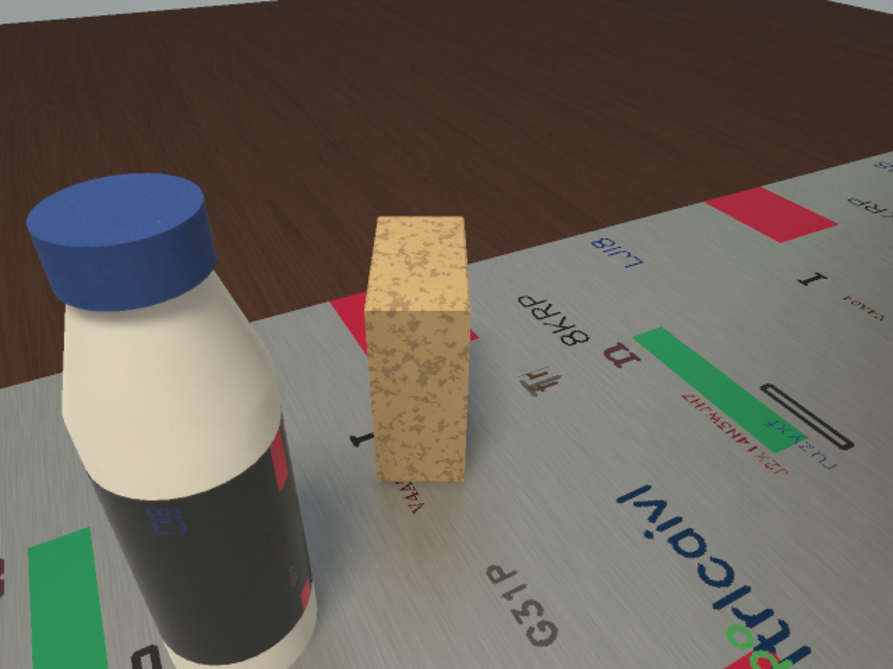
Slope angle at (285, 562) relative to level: 90 deg
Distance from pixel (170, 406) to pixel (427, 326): 0.092 meters
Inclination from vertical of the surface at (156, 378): 18 deg
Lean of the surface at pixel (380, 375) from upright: 0 deg
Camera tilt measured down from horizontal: 37 deg
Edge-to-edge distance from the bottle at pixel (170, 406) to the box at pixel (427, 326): 0.043 meters
